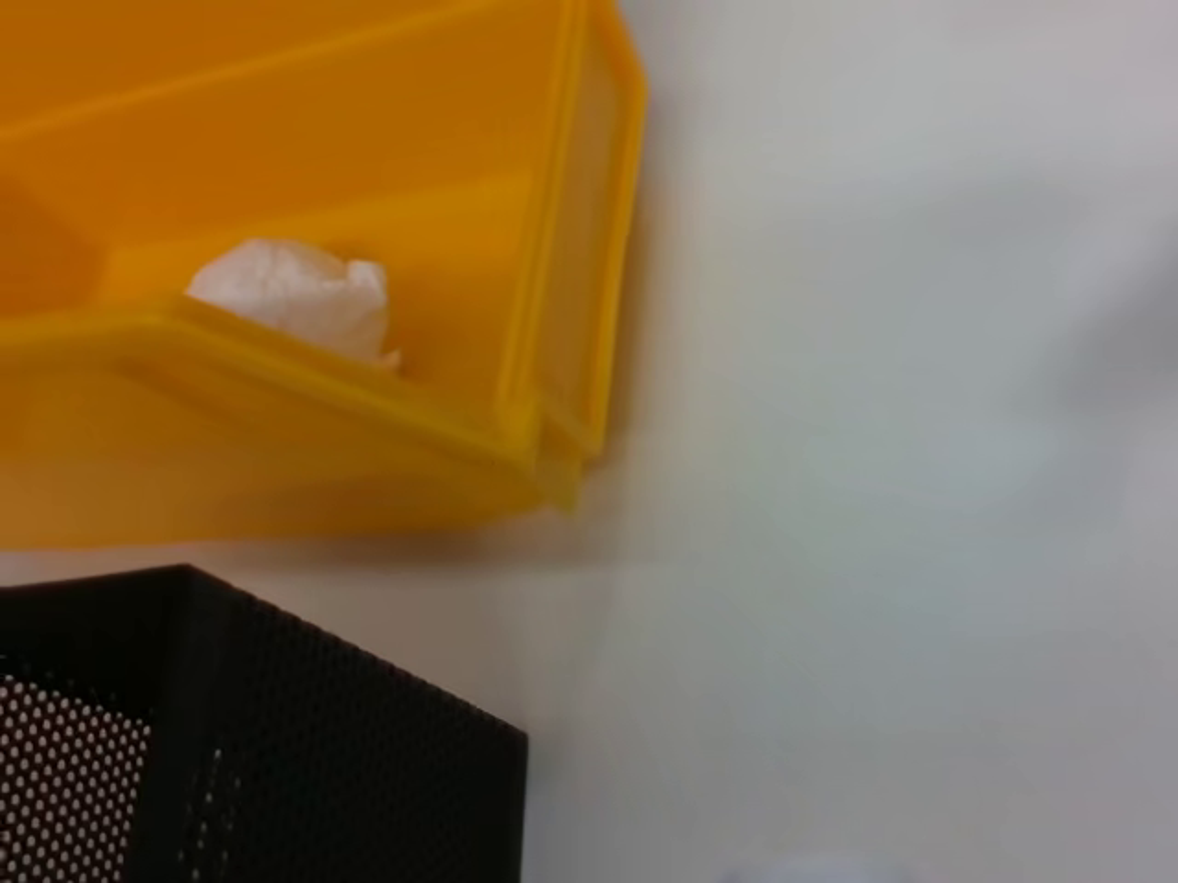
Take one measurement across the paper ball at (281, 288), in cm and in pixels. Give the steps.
Actual size ≈ 5.2 cm
Endpoints: (203, 268), (387, 317)
Apparent size = √((387 − 203)² + (317 − 268)²) = 190 px
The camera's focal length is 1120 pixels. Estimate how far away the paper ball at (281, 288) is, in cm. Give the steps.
Distance from the camera = focal length × actual size ÷ apparent size = 1120 × 5.2 ÷ 190 = 30.7 cm
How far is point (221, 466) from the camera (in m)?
0.24
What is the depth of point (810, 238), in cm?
27.6
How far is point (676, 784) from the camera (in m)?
0.23
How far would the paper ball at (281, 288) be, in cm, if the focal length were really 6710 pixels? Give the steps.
Distance from the camera = focal length × actual size ÷ apparent size = 6710 × 5.2 ÷ 190 = 183.6 cm
